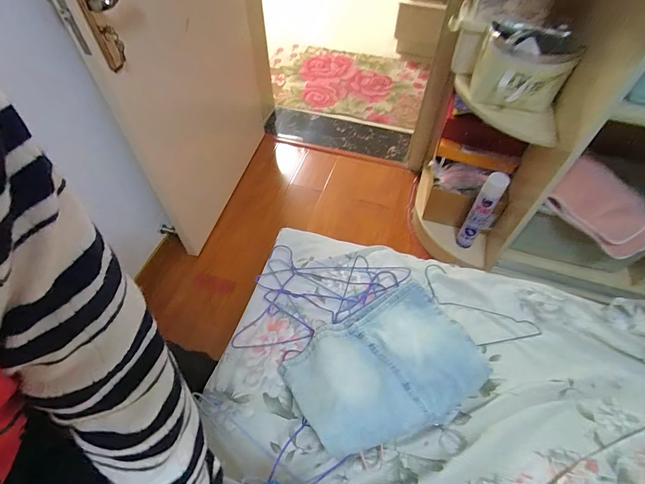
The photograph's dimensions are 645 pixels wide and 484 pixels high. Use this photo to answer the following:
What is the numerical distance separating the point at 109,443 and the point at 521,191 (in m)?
1.420

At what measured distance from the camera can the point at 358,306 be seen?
0.796 metres

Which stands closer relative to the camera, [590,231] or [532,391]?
[532,391]

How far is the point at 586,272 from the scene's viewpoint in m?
1.350

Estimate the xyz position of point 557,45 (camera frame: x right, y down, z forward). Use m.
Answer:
(0.688, -0.575, 1.029)

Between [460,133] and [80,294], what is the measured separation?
1.359 m

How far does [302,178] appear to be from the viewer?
1.919 meters

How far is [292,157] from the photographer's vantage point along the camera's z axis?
6.359 ft

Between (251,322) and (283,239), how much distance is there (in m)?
0.251

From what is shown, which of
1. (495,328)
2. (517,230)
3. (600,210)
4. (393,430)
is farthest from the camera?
(517,230)

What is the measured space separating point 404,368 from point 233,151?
1918mm

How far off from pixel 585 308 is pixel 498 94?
64.2 cm

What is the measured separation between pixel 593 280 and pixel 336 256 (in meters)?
1.123

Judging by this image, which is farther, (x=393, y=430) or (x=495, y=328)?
(x=495, y=328)

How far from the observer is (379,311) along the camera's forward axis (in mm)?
780

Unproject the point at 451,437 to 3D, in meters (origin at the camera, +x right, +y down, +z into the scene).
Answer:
(0.237, 0.359, 0.645)

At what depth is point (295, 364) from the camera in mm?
684

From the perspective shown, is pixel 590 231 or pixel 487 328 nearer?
pixel 487 328

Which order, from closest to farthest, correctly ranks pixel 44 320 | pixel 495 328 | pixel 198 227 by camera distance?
1. pixel 44 320
2. pixel 495 328
3. pixel 198 227

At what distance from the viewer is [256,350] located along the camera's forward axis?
75.7 centimetres

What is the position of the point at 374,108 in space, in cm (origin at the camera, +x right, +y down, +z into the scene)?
(30.9, -79.5, 209.4)

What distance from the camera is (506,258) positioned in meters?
1.396

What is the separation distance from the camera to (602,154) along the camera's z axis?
1.216m
